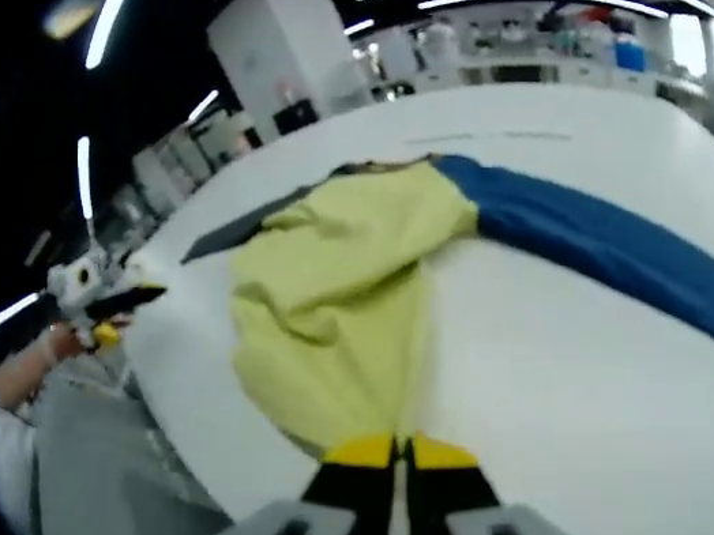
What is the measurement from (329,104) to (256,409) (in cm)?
300.2

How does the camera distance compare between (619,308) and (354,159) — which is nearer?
(619,308)

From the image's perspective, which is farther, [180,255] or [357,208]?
[180,255]

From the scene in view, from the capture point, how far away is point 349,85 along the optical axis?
2563 mm

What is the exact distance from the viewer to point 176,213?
1333 mm

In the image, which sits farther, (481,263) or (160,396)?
(160,396)

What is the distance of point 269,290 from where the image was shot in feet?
0.812

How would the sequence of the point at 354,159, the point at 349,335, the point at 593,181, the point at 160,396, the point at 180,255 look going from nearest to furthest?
the point at 349,335, the point at 593,181, the point at 160,396, the point at 354,159, the point at 180,255

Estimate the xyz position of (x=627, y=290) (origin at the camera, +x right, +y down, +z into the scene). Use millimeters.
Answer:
(189, 10, 134)

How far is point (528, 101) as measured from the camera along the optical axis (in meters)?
0.502

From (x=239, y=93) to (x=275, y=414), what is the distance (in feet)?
11.958

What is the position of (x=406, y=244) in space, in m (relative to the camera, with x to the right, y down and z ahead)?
(0.041, -0.019, 0.234)

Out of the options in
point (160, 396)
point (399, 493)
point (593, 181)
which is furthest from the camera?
point (160, 396)

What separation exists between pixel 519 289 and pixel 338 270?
5.67 inches

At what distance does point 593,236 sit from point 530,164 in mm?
163

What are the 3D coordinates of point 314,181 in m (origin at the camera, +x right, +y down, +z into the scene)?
(-0.083, -0.161, 0.516)

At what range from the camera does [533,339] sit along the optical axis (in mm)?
139

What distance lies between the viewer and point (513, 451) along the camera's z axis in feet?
0.342

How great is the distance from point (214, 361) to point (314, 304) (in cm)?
14.8

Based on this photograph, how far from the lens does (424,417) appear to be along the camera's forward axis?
0.458 ft

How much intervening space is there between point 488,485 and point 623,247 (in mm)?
212

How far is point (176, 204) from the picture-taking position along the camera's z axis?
15.805 feet

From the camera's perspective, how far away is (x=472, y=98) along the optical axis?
0.638 metres
